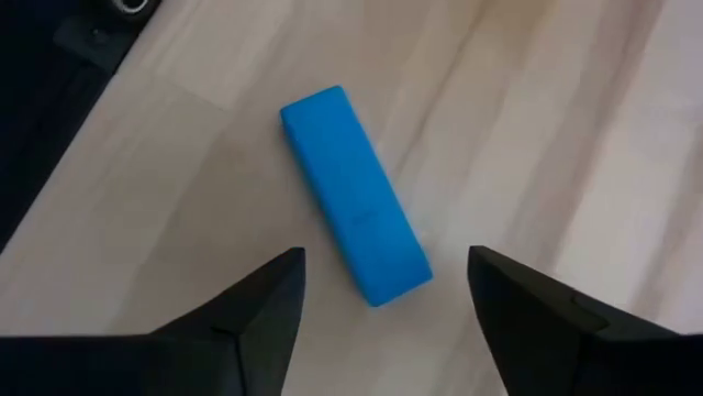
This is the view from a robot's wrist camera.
Estimate the distance from the camera to the blue bar. No need to be exact. 12 cm.
What's the end-to-end length of the blue bar? No need to be exact. 7 cm.
Would a 1.3 cm slot accommodate the blue bar widthwise? Answer yes or no. No.
